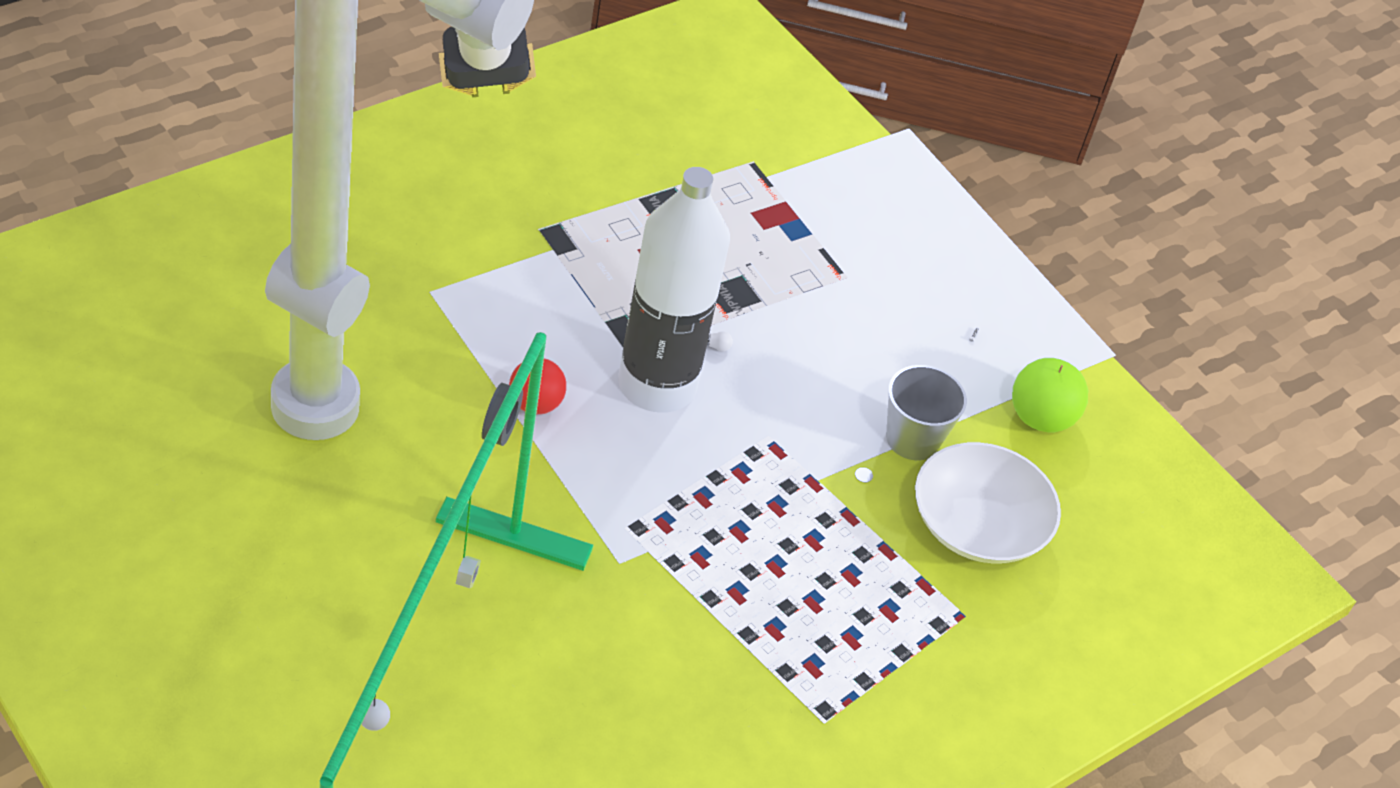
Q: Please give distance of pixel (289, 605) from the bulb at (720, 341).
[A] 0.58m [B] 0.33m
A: A
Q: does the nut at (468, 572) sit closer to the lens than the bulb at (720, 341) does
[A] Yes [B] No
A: A
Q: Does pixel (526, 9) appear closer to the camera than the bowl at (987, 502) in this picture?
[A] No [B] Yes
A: B
